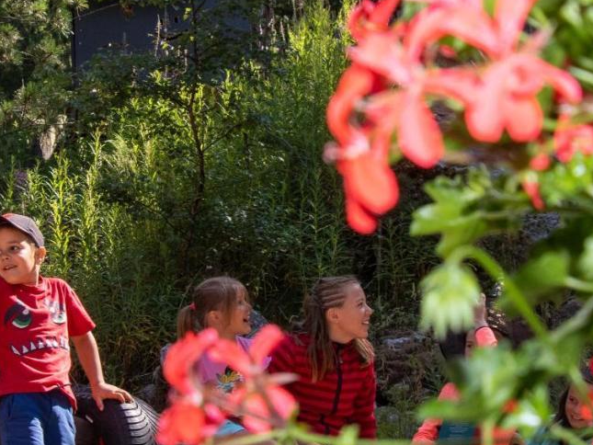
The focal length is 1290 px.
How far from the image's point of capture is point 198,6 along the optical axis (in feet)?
30.1

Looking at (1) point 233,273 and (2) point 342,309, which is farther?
(1) point 233,273

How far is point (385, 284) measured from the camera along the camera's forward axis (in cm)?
825

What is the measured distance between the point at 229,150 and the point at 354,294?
3.94 metres

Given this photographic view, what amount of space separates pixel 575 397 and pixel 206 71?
513 centimetres

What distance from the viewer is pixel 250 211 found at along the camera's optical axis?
8.08 metres

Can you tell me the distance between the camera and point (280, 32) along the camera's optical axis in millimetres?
9808

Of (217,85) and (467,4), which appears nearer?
(467,4)

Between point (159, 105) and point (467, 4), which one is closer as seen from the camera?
point (467, 4)

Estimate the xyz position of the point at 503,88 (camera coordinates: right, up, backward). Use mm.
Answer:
(125, 81, -794)

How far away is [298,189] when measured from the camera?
27.5ft

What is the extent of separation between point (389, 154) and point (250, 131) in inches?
304

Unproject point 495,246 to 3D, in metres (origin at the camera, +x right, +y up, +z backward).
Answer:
(1.24, -0.15, -8.11)

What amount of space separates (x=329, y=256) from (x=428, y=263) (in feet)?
2.76

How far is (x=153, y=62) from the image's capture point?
8866 mm

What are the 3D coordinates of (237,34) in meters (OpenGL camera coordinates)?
(-0.41, 1.30, -9.00)

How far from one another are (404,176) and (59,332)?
4.18 m

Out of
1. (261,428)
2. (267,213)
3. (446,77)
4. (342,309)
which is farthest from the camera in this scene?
(267,213)

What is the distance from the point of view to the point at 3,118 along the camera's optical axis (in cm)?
968

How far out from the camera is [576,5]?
915mm

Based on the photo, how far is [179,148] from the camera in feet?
28.7

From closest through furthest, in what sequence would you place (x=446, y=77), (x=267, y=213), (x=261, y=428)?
(x=446, y=77), (x=261, y=428), (x=267, y=213)

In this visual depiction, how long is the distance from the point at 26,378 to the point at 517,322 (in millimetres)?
2749
